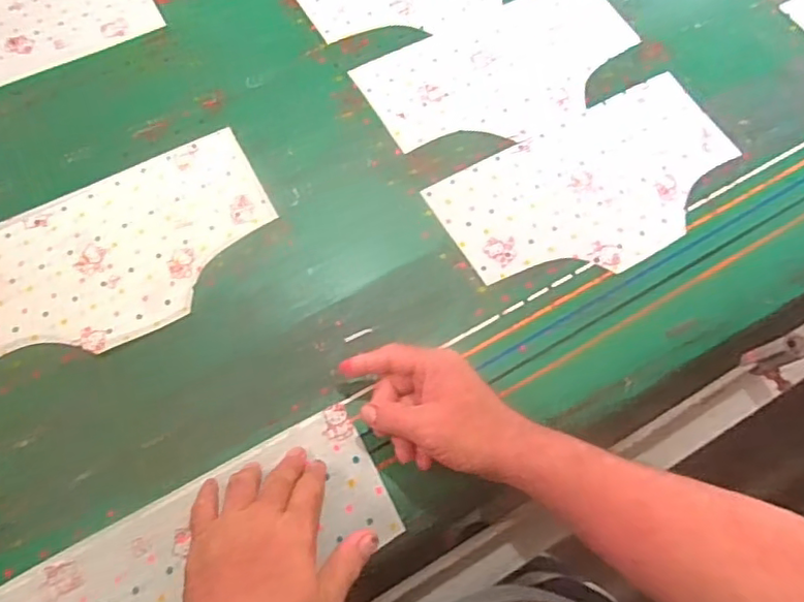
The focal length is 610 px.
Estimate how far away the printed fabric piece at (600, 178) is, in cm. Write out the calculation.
Opposite edges: (465, 258), (723, 132)
Actual size ≈ 29.7 cm
Apparent size = √((723 − 465)² + (258 − 132)²) = 287 px
Depth = focal length × actual size ÷ apparent size = 610 × 29.7 ÷ 287 = 63.1 cm
